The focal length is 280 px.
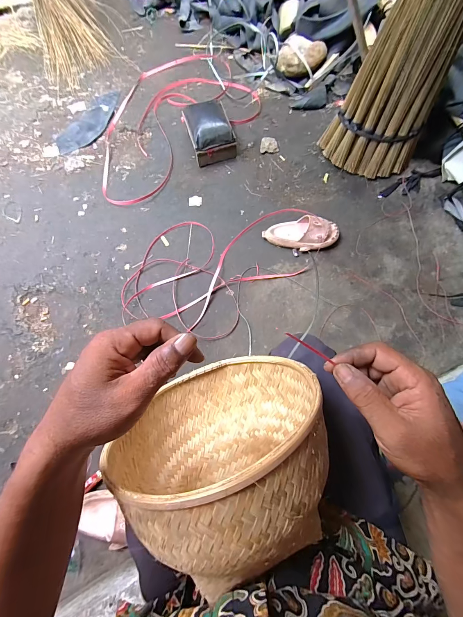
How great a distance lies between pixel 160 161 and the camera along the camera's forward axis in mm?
1219

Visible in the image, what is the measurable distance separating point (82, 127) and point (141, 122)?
295 mm

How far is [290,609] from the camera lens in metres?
0.259

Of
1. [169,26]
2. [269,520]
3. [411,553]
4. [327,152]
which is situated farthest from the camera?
[169,26]

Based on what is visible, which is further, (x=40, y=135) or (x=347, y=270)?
(x=40, y=135)

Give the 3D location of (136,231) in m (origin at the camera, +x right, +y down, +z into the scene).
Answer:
(-0.375, -0.305, 1.108)

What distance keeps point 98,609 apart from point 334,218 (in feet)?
4.077

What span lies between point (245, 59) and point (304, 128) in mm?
521

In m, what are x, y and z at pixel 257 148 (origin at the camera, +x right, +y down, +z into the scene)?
(0.114, -0.692, 1.210)

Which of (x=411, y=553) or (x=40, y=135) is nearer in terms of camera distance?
(x=411, y=553)

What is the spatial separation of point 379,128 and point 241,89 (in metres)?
0.701

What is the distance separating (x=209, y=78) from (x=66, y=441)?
5.462 feet

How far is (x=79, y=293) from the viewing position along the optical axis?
1.039m

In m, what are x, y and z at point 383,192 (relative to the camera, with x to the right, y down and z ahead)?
(0.579, -0.443, 1.068)

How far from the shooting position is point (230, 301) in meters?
0.985

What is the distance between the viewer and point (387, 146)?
38.59 inches

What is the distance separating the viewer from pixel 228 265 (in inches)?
40.36

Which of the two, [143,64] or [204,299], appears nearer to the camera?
[204,299]

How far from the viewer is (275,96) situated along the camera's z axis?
127.9cm

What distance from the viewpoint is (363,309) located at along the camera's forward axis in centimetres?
95.0

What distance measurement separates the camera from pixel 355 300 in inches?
38.20

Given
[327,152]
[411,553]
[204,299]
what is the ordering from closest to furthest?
[411,553] → [204,299] → [327,152]

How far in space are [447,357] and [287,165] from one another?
0.931 metres
